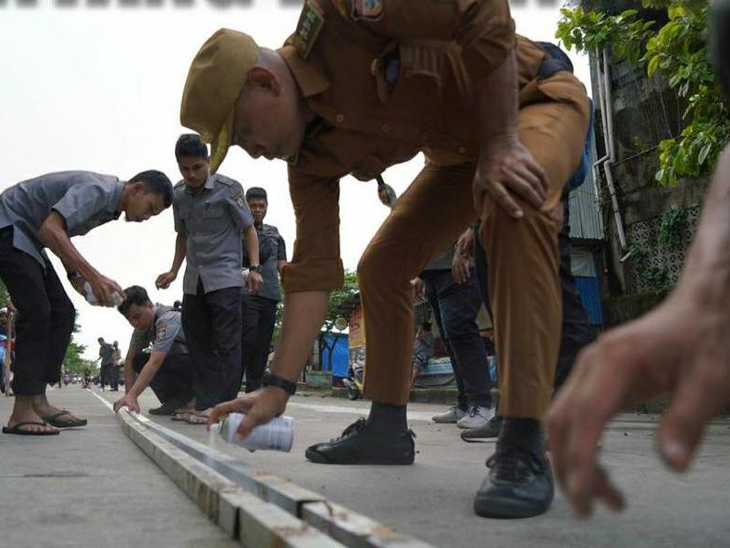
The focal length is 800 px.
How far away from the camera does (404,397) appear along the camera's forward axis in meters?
2.91

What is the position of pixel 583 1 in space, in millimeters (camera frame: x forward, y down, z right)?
(8897, -3046, 2441)

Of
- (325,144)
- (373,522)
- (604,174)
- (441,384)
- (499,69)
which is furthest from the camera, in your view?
(441,384)

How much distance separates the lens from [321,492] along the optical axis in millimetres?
2163

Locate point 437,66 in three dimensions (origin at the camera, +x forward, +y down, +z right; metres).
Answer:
(2.08, -0.54, 0.19)

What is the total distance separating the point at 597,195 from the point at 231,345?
30.8 feet

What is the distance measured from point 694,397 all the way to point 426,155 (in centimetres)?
217

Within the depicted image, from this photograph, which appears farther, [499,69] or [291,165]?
[291,165]

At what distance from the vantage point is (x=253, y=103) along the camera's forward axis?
2.28 m

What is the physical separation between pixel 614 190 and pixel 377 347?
10808 millimetres

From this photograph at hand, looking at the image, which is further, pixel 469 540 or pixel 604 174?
pixel 604 174

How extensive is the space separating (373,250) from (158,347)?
4384 millimetres

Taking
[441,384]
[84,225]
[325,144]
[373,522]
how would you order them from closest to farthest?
[373,522] < [325,144] < [84,225] < [441,384]

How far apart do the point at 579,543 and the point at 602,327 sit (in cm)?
1218

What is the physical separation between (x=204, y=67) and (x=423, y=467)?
1.53 meters

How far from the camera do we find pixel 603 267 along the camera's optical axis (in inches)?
548

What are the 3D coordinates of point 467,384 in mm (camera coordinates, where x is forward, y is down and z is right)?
(5114, 709, 659)

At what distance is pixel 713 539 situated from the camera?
1542 millimetres

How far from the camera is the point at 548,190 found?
79.9 inches

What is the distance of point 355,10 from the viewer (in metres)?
2.00

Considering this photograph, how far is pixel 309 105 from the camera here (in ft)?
7.66

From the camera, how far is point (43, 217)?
495 centimetres

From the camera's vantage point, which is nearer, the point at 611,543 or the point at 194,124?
the point at 611,543
